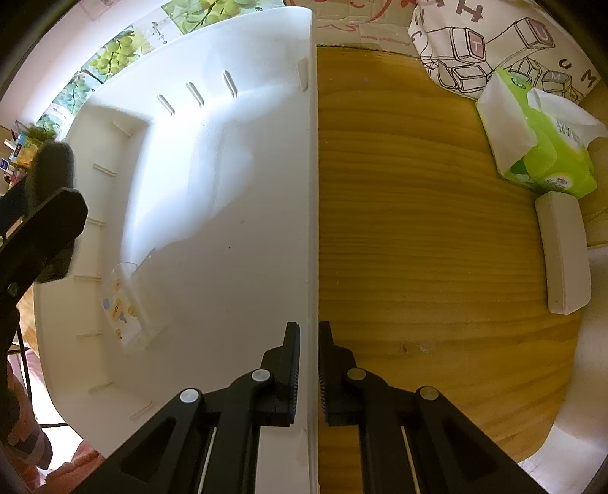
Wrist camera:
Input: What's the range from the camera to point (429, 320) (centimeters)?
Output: Somewhere near 14.5 cm.
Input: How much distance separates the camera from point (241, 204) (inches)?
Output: Approximately 6.4 in.
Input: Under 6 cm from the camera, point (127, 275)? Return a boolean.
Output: false
